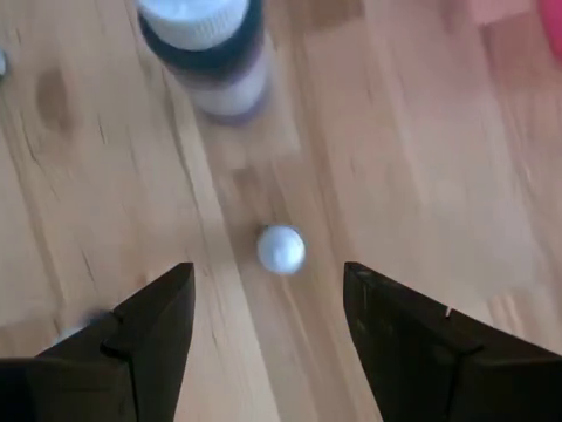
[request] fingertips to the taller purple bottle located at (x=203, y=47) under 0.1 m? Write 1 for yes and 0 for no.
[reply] 1
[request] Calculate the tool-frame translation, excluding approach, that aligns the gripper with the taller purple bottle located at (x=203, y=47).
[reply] left 0.019 m, then up 0.061 m
